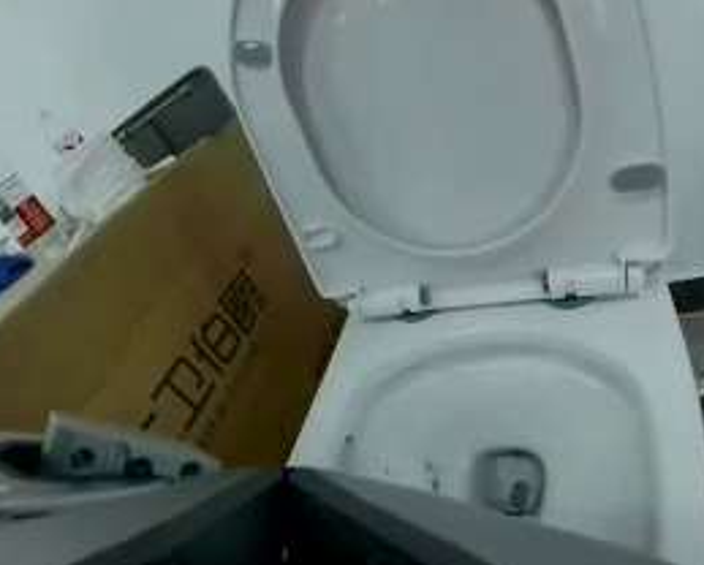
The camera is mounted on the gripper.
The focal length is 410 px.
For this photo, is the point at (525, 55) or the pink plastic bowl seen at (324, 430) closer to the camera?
This photo doesn't show any pink plastic bowl.
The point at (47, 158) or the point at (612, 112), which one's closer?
That's the point at (612, 112).
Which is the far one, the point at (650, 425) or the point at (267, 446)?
The point at (267, 446) sits farther back.
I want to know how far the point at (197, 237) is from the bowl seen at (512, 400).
Approximately 17.8 inches.
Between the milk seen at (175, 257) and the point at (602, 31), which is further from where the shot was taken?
I can't tell, because I don't see any milk.
